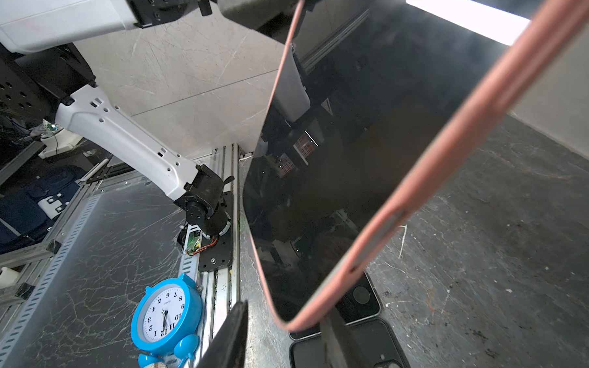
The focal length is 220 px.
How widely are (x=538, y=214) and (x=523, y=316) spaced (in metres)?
0.184

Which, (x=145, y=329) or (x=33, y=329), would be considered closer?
(x=145, y=329)

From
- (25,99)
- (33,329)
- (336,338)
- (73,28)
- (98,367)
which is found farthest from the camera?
(33,329)

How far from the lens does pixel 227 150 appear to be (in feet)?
2.333

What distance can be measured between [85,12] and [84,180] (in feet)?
2.748

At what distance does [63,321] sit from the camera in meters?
0.420

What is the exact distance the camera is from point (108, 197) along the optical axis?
66.5 cm

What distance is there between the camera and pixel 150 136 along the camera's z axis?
0.358m

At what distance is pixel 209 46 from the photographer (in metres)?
0.548

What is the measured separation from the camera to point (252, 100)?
0.657 metres

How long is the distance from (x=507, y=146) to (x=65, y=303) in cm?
102.1

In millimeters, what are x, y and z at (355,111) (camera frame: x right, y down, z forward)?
(17, -20, 64)

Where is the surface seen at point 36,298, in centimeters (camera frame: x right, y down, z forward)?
(-59.2, 24.5, 46.6)

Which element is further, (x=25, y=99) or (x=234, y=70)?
(x=234, y=70)

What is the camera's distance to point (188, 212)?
1.314 feet

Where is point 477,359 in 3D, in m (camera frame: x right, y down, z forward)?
(0.235, 0.211, 0.292)

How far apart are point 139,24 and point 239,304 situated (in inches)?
9.55

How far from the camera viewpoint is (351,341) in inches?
2.68

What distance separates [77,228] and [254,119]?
23.37 inches

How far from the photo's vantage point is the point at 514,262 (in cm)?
35.9

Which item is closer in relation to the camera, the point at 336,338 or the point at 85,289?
the point at 336,338

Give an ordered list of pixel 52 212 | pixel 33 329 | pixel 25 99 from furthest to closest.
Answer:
1. pixel 52 212
2. pixel 33 329
3. pixel 25 99

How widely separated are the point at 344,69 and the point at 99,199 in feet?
2.890
